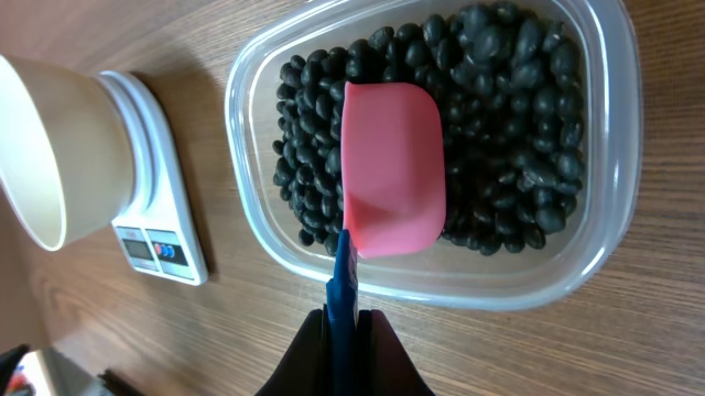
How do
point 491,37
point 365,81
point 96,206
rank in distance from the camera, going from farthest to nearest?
point 96,206
point 365,81
point 491,37

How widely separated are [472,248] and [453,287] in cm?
2.2

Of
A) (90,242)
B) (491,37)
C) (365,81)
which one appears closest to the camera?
(491,37)

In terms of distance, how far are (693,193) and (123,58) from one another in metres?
0.45

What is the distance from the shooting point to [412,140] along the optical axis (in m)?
0.13

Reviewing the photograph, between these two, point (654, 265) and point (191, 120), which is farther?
point (191, 120)

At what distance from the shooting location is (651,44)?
0.14 metres

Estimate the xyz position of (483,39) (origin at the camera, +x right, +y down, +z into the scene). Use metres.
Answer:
(0.046, -0.054, 0.121)

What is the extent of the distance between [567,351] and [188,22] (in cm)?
34.7

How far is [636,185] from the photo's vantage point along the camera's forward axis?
97 millimetres

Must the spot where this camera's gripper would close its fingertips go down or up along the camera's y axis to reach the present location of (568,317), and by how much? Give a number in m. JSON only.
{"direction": "down", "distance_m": 0.026}

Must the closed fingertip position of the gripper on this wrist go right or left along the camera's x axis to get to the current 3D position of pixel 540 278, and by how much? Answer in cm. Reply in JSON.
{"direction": "right", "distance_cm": 6.2}

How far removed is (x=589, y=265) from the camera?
102mm

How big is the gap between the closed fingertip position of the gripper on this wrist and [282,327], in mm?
247

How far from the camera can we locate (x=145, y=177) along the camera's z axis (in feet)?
1.06

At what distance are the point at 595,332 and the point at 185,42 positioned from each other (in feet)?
1.14

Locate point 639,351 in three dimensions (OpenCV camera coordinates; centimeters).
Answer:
(13.6, 7.2, 16.5)

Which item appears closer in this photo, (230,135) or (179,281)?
(230,135)

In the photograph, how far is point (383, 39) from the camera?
142 mm

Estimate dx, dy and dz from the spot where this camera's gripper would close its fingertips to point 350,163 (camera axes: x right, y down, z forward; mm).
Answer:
(1, -47, 37)

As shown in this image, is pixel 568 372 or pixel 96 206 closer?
pixel 568 372

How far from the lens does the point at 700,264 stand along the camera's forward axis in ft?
0.47

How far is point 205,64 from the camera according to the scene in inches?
11.40

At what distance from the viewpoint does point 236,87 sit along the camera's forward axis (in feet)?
0.56

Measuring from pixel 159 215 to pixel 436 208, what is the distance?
1.011 feet

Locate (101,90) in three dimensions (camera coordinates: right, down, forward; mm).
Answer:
(-214, -93, 306)

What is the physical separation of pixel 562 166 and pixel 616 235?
3.1 cm
